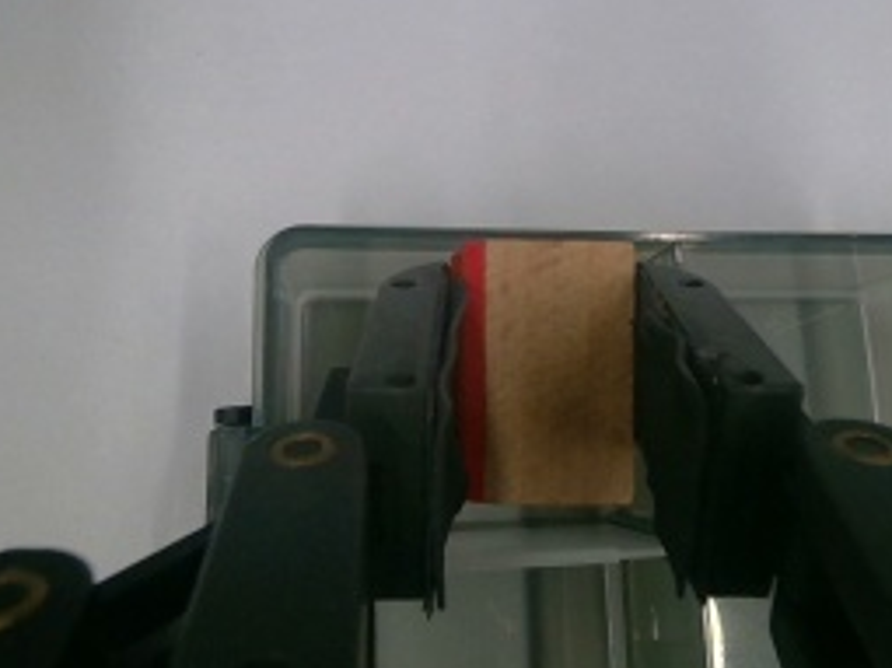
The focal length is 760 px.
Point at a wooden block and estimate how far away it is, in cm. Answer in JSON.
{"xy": [547, 320], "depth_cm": 8.5}
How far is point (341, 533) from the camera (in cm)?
5.5
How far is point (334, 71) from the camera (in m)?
0.164
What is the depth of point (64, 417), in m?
0.141
